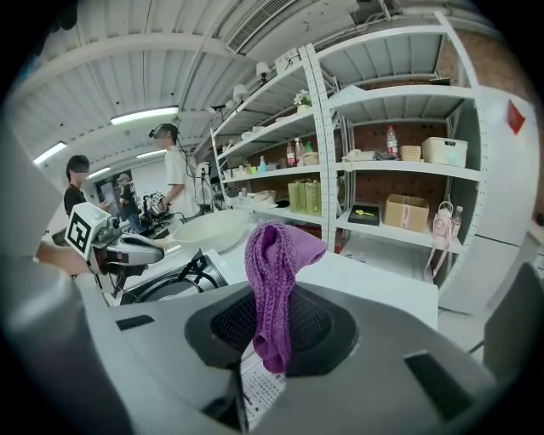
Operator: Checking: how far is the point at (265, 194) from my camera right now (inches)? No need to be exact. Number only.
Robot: 68
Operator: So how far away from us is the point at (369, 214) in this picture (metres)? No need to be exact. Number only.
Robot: 0.86
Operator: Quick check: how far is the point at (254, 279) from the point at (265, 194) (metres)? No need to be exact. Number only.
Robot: 1.68
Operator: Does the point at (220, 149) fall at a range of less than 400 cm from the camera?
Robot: Yes.
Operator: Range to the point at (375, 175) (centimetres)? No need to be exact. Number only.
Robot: 108
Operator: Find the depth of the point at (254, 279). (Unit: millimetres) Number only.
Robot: 85
